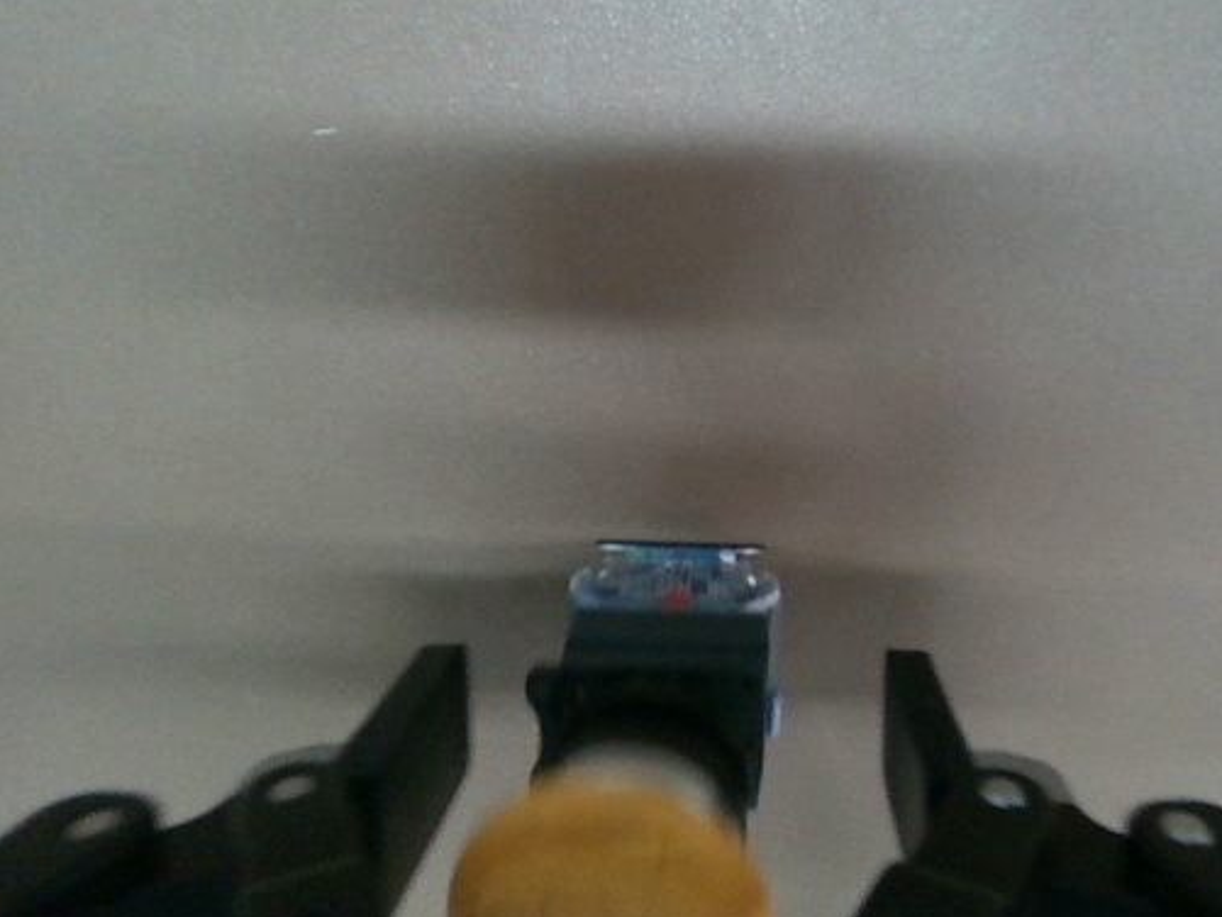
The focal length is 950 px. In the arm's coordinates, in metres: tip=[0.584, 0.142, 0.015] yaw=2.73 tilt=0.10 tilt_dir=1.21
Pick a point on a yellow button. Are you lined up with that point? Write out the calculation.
Yellow button: at (608, 864)
Spot straight below the gripper: (688, 634)
Offset right in the picture ≈ -0.003 m
Offset up in the picture ≈ 0.020 m, ignoring height (the point only appears below the landing spot because of the viewpoint)
Picture right, in the arm's axes = (cos(yaw), sin(yaw)) = (cos(2.73), sin(2.73)) = (-0.916, 0.400)
Picture up, in the arm's axes = (-sin(yaw), cos(yaw)) = (-0.400, -0.916)
Move = offset right × picture right + offset up × picture up = -0.003 × (-0.916, 0.400) + 0.020 × (-0.400, -0.916) = (-0.005, -0.020) m
Goal = tip + move = (0.584, 0.142) + (-0.005, -0.020) = (0.579, 0.122) m
Distance to move = √((-0.005)² + (-0.020)²) = 0.021 m
Lined up (within 0.02 m)? 0.021 ≥ 0.02, so no
